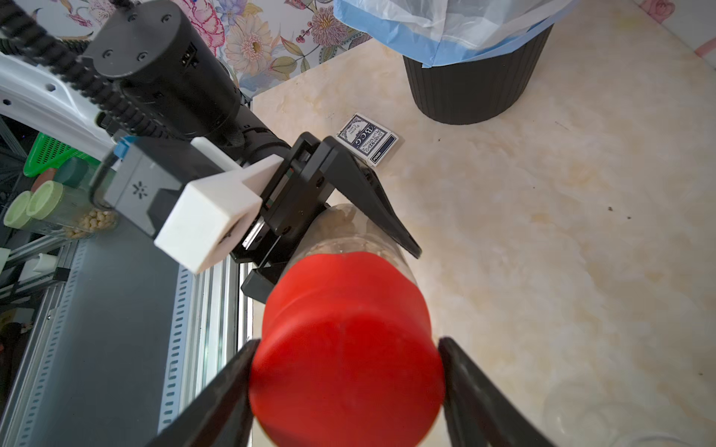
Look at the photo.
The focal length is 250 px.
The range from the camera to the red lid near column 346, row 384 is 0.08 m.
